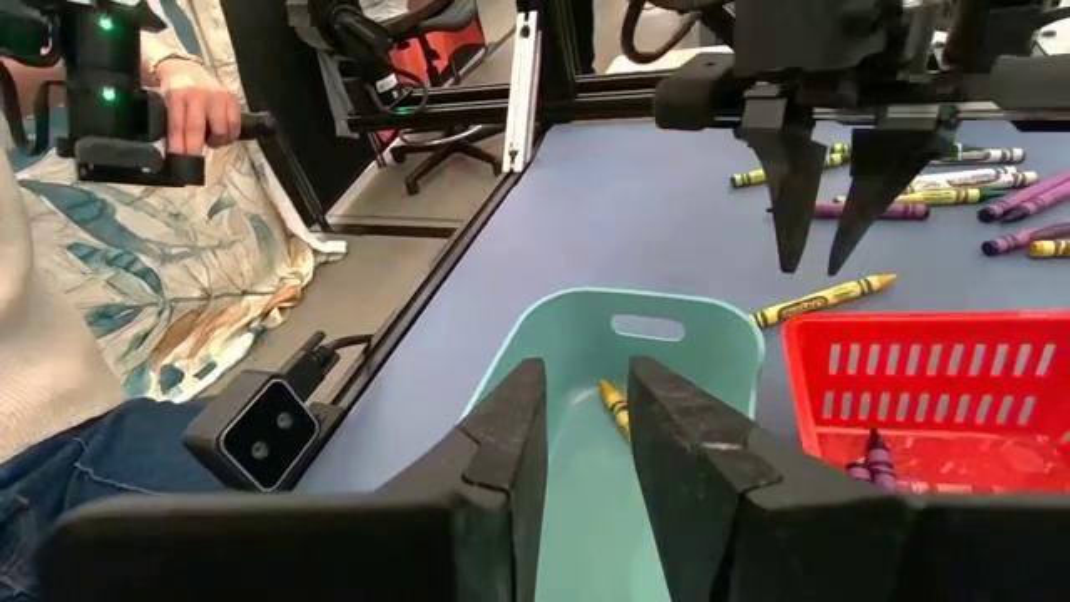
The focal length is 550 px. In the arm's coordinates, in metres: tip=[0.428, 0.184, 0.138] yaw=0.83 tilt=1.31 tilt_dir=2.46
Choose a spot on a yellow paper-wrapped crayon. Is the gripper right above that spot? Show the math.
Yellow paper-wrapped crayon: at (1045, 249)
Where the gripper would land: below the picture
Gap right in the picture ≈ 0.239 m
Gap up in the picture ≈ 0.168 m
Picture right, in the arm's axes = (cos(yaw), sin(yaw)) = (cos(0.83), sin(0.83)) = (0.675, 0.738)
Picture up, in the arm's axes = (-sin(yaw), cos(yaw)) = (-0.738, 0.675)
Move = gap right × picture right + gap up × picture up = 0.239 × (0.675, 0.738) + 0.168 × (-0.738, 0.675) = (0.037, 0.290) m
Goal = tip + move = (0.428, 0.184) + (0.037, 0.290) = (0.465, 0.474) m
Length of the move = √(0.037² + 0.290²) = 0.292 m
Lined up (within 0.02 m)? 0.292 ≥ 0.02, so no
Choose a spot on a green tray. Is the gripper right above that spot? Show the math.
Green tray: at (592, 326)
Where the gripper would land: below the picture
Gap right in the picture ≈ -0.001 m
Gap up in the picture ≈ 0.127 m
Picture right, in the arm's axes = (cos(yaw), sin(yaw)) = (cos(0.83), sin(0.83)) = (0.675, 0.738)
Picture up, in the arm's axes = (-sin(yaw), cos(yaw)) = (-0.738, 0.675)
Move = gap right × picture right + gap up × picture up = -0.001 × (0.675, 0.738) + 0.127 × (-0.738, 0.675) = (-0.094, 0.085) m
Goal = tip + move = (0.428, 0.184) + (-0.094, 0.085) = (0.334, 0.269) m
Length of the move = √((-0.094)² + 0.085²) = 0.127 m
Lined up (within 0.02 m)? 0.127 ≥ 0.02, so no
